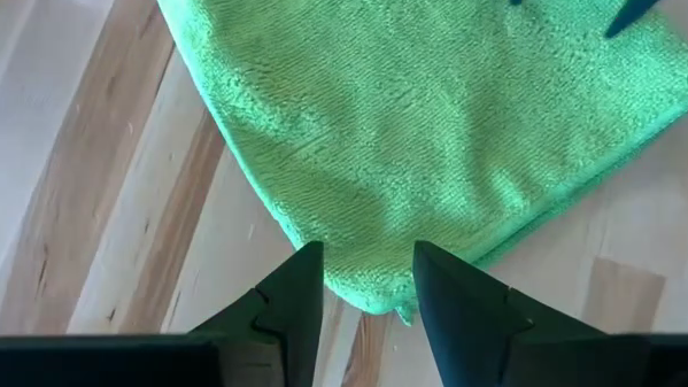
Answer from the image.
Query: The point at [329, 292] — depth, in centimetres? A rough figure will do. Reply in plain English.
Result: In camera coordinates, the point at [329, 292] has a depth of 17 cm.
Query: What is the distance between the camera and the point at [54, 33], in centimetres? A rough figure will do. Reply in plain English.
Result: The depth of the point at [54, 33] is 20 cm.
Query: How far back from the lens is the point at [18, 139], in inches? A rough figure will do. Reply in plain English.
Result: The camera sees the point at [18, 139] at a depth of 8 in.
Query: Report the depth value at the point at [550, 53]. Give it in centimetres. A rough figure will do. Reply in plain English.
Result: The camera is separated from the point at [550, 53] by 18 cm.
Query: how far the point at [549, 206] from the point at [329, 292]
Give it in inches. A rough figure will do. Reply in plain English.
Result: The distance separating the point at [549, 206] and the point at [329, 292] is roughly 4 in.
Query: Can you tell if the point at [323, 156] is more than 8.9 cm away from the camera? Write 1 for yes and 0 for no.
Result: 1
